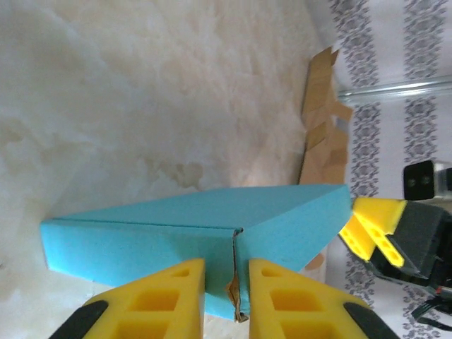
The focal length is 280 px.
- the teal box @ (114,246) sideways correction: left 1.9 in
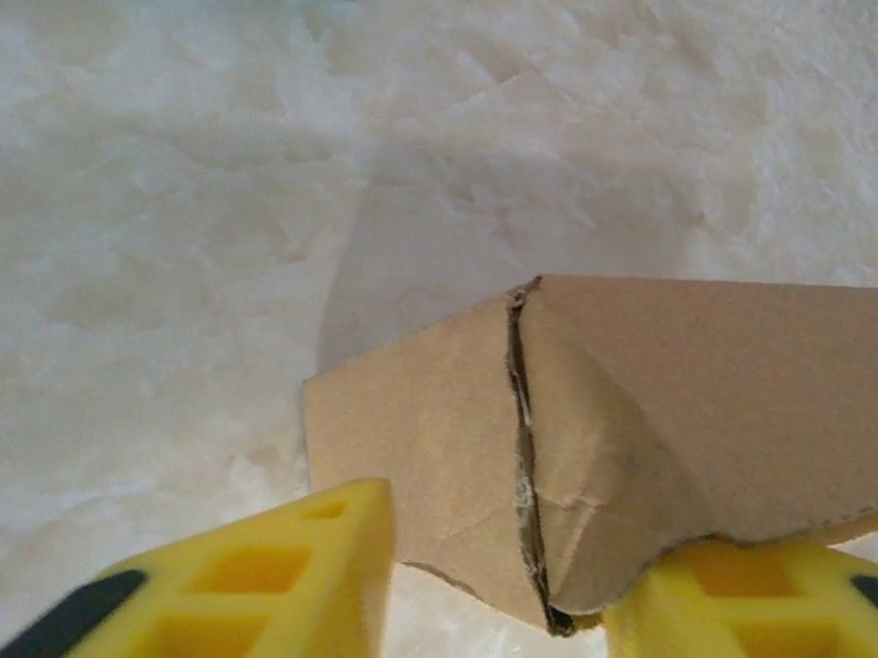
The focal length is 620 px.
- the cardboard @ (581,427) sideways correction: right 0.5 in
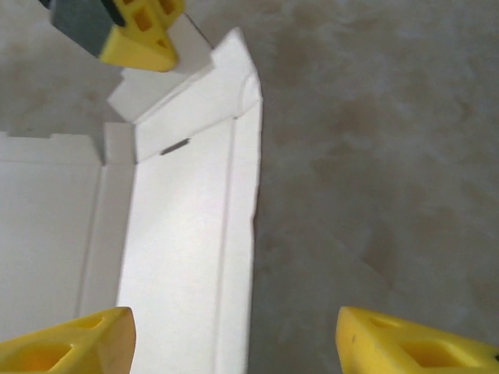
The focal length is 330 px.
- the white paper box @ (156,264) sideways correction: left 2.0 in
